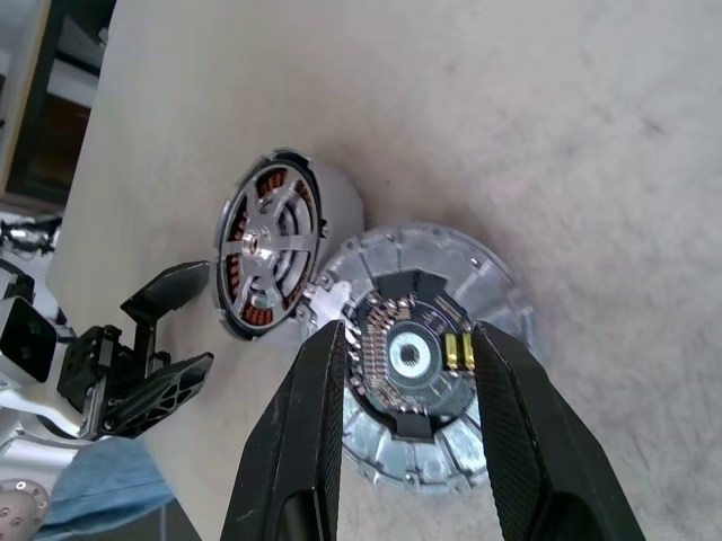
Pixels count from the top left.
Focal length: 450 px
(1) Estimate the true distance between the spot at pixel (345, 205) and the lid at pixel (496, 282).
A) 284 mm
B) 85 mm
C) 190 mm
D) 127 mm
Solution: B
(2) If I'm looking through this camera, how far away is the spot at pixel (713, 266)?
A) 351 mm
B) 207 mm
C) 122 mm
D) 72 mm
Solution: C
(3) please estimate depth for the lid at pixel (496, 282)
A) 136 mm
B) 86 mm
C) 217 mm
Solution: A
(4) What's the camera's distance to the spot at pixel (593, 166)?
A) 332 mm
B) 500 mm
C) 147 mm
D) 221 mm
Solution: C
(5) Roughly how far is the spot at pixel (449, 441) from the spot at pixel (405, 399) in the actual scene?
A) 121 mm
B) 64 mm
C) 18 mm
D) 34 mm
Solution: C
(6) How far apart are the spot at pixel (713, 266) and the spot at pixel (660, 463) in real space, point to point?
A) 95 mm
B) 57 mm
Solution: B
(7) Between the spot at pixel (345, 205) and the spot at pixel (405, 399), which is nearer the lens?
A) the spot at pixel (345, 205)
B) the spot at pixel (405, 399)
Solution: B
